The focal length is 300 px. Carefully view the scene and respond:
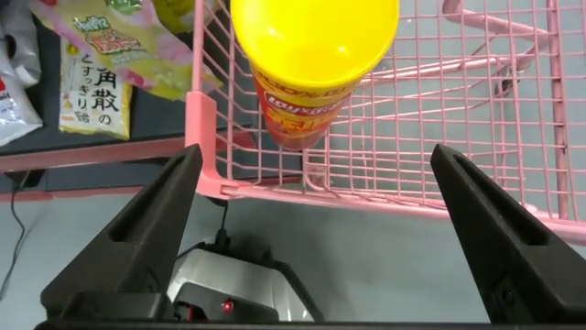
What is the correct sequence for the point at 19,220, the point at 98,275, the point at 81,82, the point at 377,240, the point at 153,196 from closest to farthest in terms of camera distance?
the point at 98,275 → the point at 153,196 → the point at 81,82 → the point at 377,240 → the point at 19,220

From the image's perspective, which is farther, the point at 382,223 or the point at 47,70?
the point at 382,223

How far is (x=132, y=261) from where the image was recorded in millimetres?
70

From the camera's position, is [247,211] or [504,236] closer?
[504,236]

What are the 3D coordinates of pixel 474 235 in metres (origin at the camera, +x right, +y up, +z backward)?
(0.057, -0.021, -0.093)

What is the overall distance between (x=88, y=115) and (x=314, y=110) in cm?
47.4

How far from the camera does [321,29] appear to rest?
0.365ft

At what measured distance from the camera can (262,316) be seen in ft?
2.571

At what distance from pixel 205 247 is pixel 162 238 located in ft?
2.561

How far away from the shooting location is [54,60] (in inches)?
20.62

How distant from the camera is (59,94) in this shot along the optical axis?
1.702 ft

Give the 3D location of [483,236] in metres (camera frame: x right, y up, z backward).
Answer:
(0.056, -0.021, -0.088)

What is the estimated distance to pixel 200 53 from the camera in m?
0.228

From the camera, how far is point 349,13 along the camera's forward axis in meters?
0.114

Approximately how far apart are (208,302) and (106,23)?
705mm

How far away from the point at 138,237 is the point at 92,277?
0.046 ft

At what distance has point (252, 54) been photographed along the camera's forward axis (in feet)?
0.372
